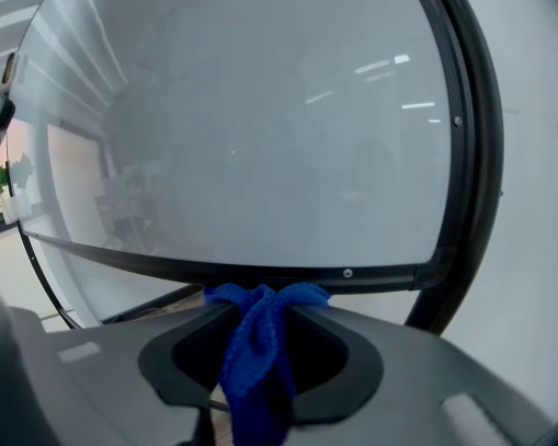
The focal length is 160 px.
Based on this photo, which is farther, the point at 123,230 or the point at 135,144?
the point at 123,230

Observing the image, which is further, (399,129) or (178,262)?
(178,262)

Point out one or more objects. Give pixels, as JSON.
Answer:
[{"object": "blue cloth", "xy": [259, 377]}]

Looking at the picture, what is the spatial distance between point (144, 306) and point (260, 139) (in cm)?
134.3

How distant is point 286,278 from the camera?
9.4cm

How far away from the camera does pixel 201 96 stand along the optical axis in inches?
2.56

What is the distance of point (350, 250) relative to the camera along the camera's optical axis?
8.6 cm

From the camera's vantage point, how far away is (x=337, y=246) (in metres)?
0.086

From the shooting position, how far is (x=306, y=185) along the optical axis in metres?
0.077

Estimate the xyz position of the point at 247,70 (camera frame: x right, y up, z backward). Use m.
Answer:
(-0.013, 0.071, -0.060)

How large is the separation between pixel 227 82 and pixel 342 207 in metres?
0.083

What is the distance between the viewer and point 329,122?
0.066 metres

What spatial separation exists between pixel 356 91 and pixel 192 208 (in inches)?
4.04

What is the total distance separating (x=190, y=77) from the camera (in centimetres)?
6.1

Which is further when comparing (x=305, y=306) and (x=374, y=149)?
(x=305, y=306)

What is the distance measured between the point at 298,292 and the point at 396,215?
0.070 m

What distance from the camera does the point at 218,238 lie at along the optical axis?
0.091 meters

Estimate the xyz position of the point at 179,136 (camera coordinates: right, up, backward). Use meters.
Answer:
(-0.052, 0.046, -0.073)
